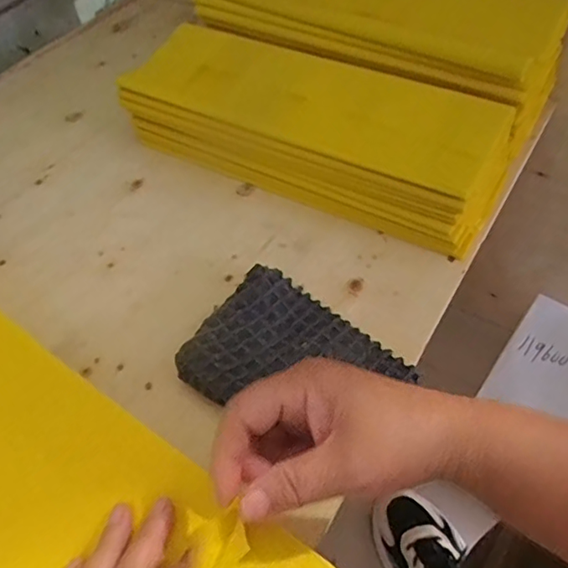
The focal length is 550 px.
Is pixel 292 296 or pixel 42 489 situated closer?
pixel 42 489

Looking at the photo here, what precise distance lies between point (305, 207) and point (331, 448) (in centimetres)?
31.9

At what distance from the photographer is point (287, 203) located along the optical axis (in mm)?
534

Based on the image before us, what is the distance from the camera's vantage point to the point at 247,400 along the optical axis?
0.26 m

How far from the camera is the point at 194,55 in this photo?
1.853ft

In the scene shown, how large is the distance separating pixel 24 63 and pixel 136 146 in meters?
0.28

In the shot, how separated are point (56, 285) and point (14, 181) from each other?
167mm

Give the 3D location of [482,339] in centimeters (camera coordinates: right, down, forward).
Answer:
(33.4, 9.4, 92.0)

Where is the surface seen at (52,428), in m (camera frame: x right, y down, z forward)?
(-0.132, 0.082, 0.311)

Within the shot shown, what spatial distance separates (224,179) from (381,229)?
171mm

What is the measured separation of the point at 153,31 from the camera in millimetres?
758

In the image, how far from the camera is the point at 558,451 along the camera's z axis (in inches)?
9.93

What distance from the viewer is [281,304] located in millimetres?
443

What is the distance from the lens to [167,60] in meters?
0.56

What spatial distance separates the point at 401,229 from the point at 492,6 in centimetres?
22.8

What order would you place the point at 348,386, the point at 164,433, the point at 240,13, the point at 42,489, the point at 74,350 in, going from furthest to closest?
the point at 240,13 → the point at 74,350 → the point at 164,433 → the point at 42,489 → the point at 348,386

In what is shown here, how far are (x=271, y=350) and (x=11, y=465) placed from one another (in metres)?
0.19

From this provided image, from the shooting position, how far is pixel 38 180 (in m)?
0.58

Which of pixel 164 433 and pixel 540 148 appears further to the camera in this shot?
pixel 540 148

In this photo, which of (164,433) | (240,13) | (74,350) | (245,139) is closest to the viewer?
(164,433)

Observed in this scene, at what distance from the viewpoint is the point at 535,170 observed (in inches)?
27.28

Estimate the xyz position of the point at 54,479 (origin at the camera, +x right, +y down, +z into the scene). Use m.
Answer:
(-0.124, 0.106, 0.296)

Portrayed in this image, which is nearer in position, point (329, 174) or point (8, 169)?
point (329, 174)
